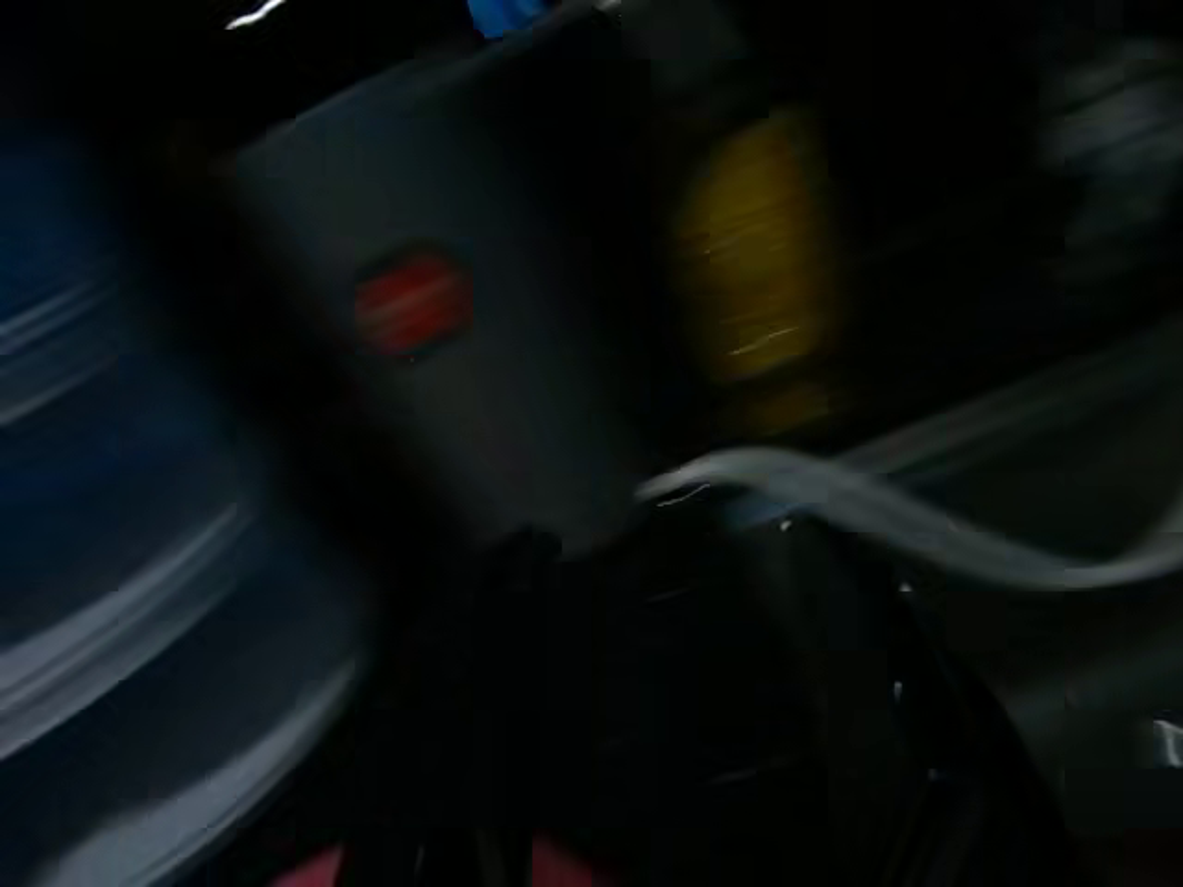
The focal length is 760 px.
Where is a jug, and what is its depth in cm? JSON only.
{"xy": [461, 315], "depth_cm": 31.6}
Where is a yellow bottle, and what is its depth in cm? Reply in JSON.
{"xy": [760, 261], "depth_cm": 39.3}
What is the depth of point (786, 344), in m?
0.415
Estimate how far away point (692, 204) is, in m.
0.378
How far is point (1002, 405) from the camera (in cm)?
40.8
